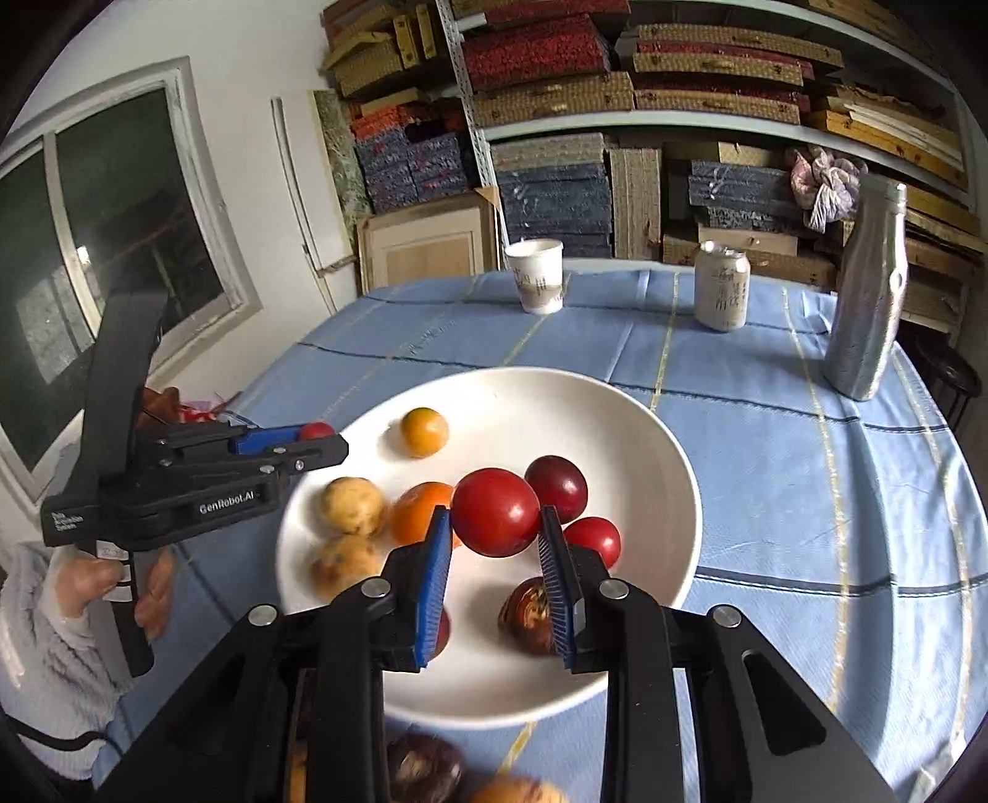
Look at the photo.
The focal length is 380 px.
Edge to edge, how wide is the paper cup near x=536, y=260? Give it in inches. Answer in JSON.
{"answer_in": 2}
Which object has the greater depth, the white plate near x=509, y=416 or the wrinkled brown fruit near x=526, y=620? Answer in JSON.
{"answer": "white plate"}
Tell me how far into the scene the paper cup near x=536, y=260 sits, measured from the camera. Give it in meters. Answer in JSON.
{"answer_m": 0.42}
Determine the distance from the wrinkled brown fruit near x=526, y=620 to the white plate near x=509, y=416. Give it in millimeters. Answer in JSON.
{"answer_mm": 170}
